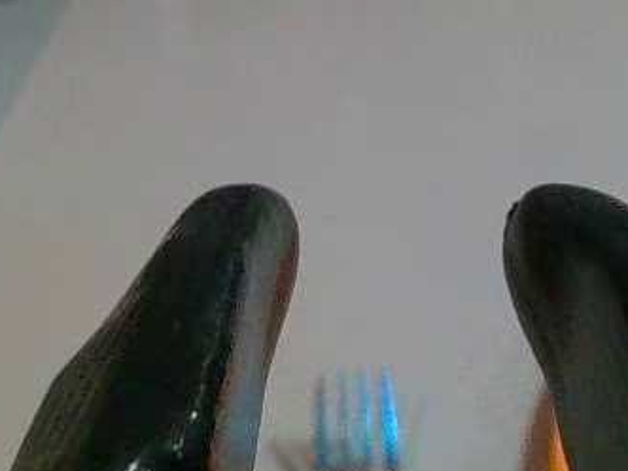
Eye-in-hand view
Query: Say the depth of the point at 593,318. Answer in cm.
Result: The range from the camera to the point at 593,318 is 7.8 cm.
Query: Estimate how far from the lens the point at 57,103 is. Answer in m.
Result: Measured from the camera, the point at 57,103 is 0.444 m away.
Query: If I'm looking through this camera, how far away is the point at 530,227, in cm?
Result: The range from the camera to the point at 530,227 is 9.4 cm.
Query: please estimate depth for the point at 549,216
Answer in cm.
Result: The estimated depth of the point at 549,216 from the camera is 9.0 cm.
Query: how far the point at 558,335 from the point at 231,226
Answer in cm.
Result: The estimated distance from the point at 231,226 to the point at 558,335 is 3.9 cm.
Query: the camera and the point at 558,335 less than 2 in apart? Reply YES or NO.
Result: NO
